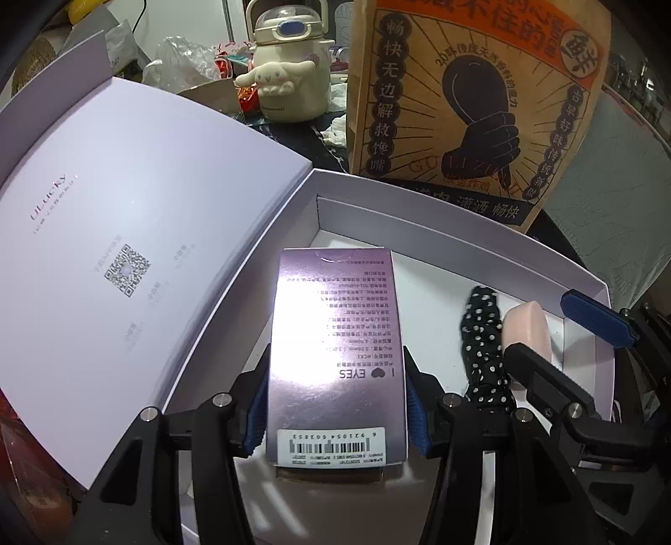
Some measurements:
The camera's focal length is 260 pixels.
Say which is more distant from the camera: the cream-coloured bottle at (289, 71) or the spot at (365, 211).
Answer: The cream-coloured bottle at (289, 71).
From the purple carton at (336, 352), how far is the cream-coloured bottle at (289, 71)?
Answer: 10.9 inches.
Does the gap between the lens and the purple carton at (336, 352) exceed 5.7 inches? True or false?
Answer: False.
